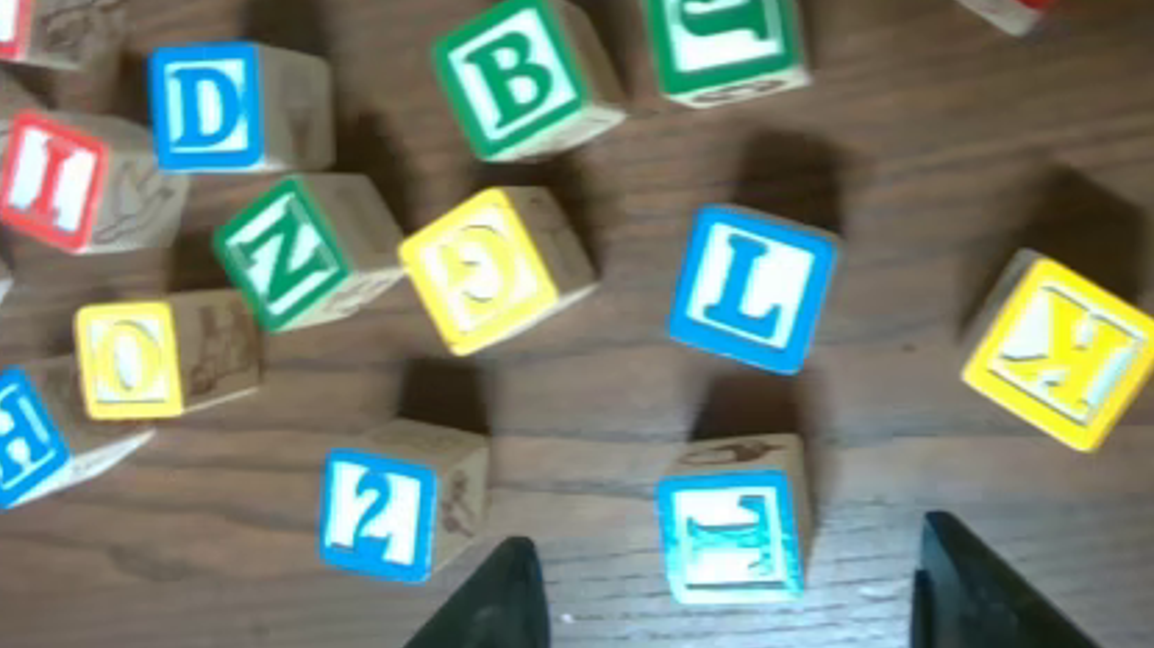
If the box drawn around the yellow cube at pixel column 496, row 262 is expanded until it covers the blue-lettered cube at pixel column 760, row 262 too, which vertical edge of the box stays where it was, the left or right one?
left

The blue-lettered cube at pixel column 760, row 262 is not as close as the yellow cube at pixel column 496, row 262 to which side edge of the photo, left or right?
left

